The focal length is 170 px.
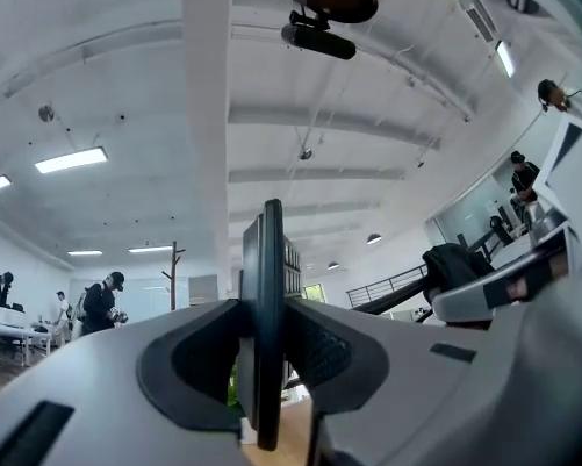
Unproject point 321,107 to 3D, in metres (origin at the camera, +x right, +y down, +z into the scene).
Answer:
(0.547, -1.979, 2.418)

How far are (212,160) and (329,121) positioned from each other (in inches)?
94.04

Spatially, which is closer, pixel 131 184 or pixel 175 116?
pixel 175 116

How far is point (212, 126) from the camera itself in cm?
91.3

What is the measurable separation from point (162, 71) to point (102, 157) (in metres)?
1.24

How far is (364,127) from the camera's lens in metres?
2.96

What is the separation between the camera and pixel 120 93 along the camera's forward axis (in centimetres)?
113.0

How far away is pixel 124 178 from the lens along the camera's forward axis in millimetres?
2247

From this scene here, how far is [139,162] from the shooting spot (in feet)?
6.99

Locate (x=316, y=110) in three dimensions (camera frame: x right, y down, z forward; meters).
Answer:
(0.459, -1.888, 2.392)

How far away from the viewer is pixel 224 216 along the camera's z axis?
6.419 ft

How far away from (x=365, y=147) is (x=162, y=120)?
12.562ft

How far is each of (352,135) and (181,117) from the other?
3.00 m

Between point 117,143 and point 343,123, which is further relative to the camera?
point 343,123

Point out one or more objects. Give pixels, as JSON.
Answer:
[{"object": "calculator", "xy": [263, 306]}]

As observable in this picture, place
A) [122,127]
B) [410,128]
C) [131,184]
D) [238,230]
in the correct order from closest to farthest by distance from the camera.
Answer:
[122,127]
[131,184]
[410,128]
[238,230]

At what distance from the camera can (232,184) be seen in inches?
131.30

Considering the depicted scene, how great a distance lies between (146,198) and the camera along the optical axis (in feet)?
9.43
